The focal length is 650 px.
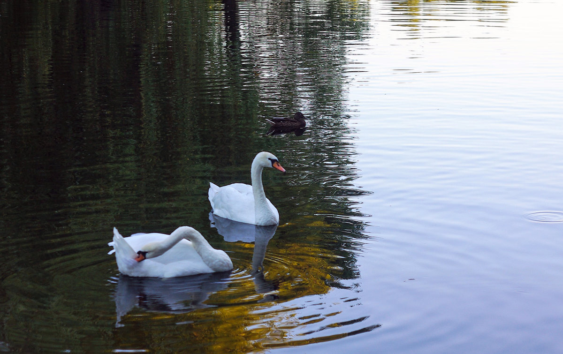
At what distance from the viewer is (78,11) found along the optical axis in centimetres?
4503

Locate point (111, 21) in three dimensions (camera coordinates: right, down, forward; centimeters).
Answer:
(-1041, -954, 3997)

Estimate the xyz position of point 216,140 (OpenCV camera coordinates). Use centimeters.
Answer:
(-154, -86, 1543)

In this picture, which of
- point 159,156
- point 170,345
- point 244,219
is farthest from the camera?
point 159,156

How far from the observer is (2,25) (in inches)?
1422

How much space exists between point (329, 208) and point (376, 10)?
42076 millimetres

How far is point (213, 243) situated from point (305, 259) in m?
1.59

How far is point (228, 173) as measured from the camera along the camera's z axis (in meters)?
13.1

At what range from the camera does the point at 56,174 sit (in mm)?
12672

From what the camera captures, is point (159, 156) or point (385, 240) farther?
point (159, 156)

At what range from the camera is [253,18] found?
43.4m

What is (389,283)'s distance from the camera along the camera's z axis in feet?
27.4

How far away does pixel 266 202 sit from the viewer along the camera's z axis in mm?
10734

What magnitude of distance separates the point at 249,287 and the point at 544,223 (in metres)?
5.30

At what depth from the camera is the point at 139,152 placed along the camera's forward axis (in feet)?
46.9

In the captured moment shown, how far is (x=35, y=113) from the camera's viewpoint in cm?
1775

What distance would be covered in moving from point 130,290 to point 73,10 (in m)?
41.4

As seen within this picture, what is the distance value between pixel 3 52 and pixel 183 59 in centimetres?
752

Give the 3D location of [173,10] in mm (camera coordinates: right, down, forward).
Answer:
(-8095, -12503, 48875)

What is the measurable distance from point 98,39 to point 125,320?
27086mm

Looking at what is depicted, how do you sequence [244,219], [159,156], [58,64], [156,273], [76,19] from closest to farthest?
[156,273] < [244,219] < [159,156] < [58,64] < [76,19]

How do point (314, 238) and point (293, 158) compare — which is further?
point (293, 158)
